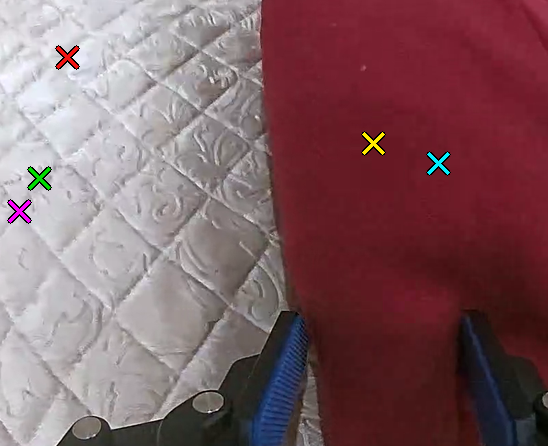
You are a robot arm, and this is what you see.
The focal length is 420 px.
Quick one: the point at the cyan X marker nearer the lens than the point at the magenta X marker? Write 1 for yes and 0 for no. 1
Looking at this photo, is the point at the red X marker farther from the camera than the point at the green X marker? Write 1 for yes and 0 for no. 1
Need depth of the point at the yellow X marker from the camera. 13.7 cm.
